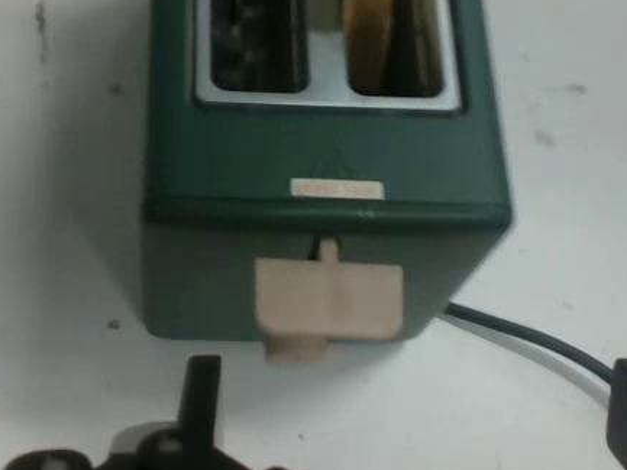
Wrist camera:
What's the camera's distance to the spot at (564, 135)? I need it in inches.
19.4 in

What's the camera's distance to the spot at (131, 129)? I need it in inches.
18.0 in

What's the camera's distance to the spot at (607, 169)? I need it in inches.
19.2 in

What's the camera's distance to the spot at (574, 227)? I need it in inches.
18.6 in

